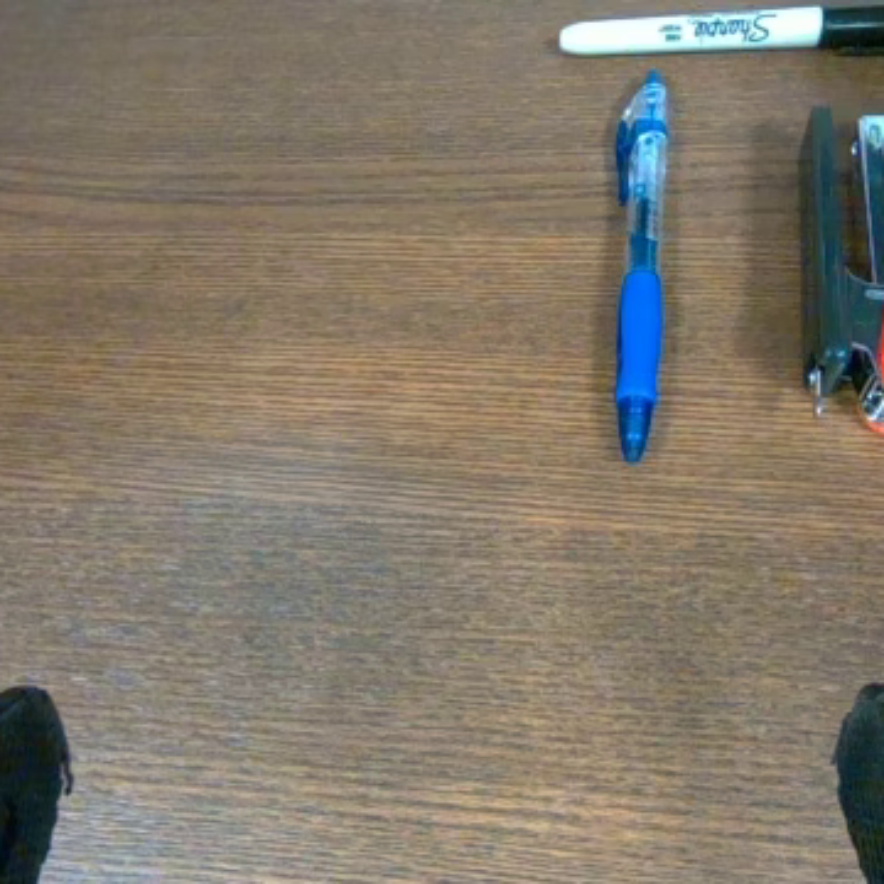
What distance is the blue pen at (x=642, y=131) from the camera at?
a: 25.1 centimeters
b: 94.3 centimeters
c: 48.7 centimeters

a

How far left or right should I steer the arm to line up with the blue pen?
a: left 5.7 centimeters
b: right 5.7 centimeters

b

